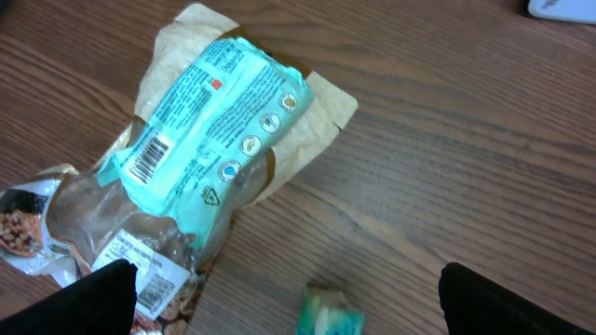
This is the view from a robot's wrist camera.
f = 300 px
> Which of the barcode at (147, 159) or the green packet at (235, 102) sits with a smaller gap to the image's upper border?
The green packet
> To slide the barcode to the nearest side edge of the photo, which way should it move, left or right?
Left
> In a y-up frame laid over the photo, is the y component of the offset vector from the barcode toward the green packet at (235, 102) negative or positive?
Positive
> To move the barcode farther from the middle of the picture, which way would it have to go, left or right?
Left
